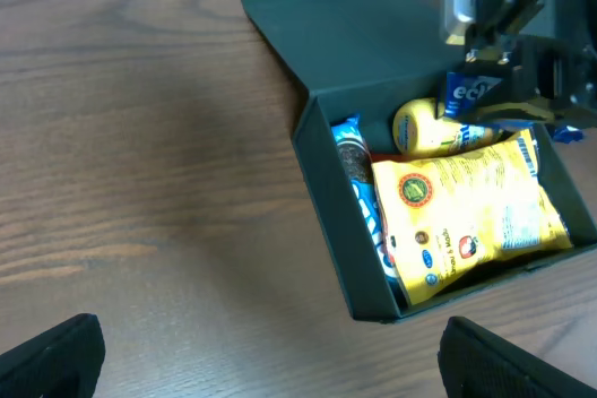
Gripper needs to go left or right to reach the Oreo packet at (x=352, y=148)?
Right, judging by the image.
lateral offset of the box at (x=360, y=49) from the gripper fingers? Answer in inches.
Roughly 3 inches right.
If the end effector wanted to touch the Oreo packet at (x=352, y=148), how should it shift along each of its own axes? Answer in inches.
It's 3 inches right, 1 inch down and 9 inches forward in the gripper's frame.
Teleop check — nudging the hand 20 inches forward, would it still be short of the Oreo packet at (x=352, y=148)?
No
